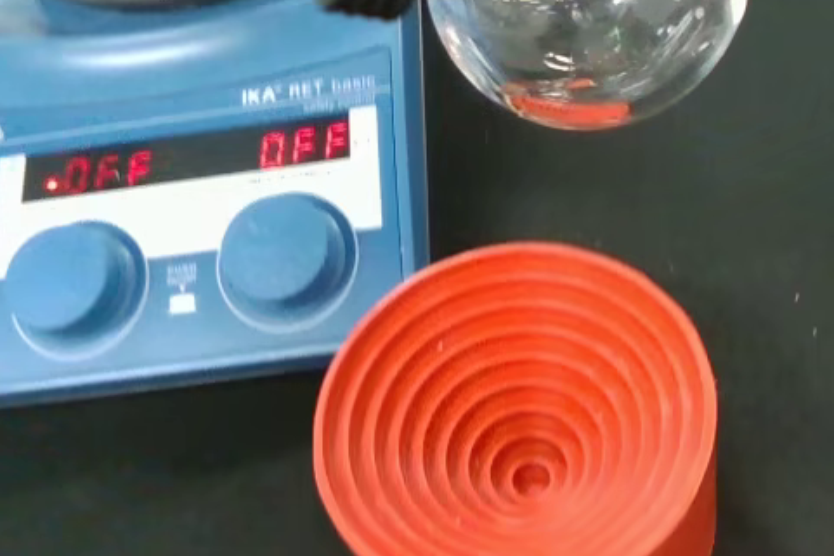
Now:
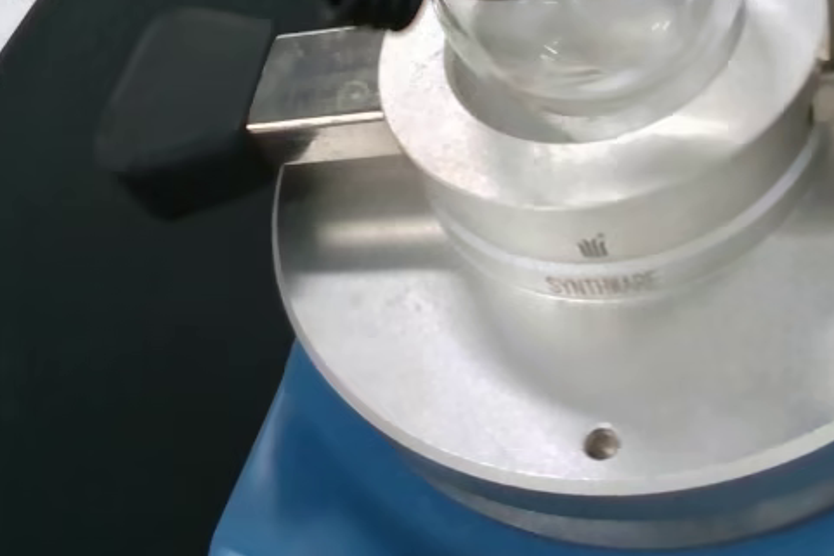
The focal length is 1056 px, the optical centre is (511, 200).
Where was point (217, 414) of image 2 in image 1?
out of view
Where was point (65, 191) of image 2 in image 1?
out of view
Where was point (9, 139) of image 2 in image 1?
out of view
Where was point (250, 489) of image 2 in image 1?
out of view
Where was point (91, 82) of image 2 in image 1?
out of view
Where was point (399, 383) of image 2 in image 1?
out of view
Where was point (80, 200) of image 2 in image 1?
out of view
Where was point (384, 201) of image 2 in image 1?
out of view
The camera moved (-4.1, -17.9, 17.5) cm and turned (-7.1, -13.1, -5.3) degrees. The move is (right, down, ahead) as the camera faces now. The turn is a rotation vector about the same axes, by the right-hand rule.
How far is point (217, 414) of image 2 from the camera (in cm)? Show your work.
In image 1: out of view, so can't triangulate
Estimated depth ≈ 29.0 cm
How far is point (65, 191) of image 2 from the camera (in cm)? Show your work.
In image 1: out of view, so can't triangulate
Estimated depth ≈ 36.2 cm
